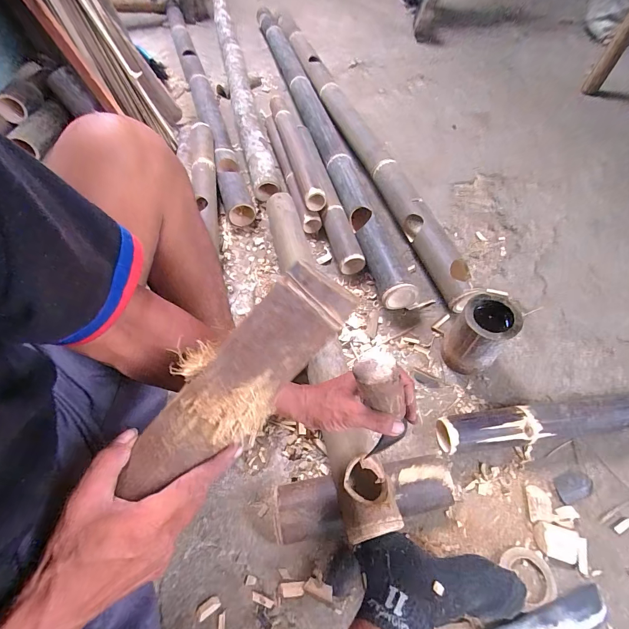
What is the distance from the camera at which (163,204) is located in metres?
0.373

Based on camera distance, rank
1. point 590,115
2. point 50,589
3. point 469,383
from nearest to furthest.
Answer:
point 50,589
point 469,383
point 590,115

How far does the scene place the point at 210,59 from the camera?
1.451 metres

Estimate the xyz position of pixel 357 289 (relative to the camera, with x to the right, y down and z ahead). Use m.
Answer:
(0.102, -0.059, 0.785)

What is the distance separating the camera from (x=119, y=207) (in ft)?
1.233

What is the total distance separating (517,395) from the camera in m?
0.649

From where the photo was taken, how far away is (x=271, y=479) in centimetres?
57.8

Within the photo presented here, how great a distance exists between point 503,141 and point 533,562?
118.2 centimetres

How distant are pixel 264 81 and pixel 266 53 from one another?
0.840ft

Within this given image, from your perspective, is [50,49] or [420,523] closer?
[420,523]

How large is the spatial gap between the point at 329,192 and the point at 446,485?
748 millimetres

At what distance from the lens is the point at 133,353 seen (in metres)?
0.333

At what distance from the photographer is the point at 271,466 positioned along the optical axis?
0.588 meters

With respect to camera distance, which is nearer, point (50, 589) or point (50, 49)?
point (50, 589)

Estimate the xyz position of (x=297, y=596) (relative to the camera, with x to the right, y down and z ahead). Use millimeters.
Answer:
(-25, 411, 487)

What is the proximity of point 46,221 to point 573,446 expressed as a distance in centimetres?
79.1

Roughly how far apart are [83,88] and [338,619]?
4.085 ft

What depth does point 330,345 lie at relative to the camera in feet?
1.974

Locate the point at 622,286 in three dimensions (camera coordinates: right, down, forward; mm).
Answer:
(735, -67, 795)

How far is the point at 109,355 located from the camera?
33.0 centimetres

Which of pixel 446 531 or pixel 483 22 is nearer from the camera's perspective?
pixel 446 531

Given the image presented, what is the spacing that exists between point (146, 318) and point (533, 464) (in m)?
0.653

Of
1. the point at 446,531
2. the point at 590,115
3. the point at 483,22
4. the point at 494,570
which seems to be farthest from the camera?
the point at 483,22
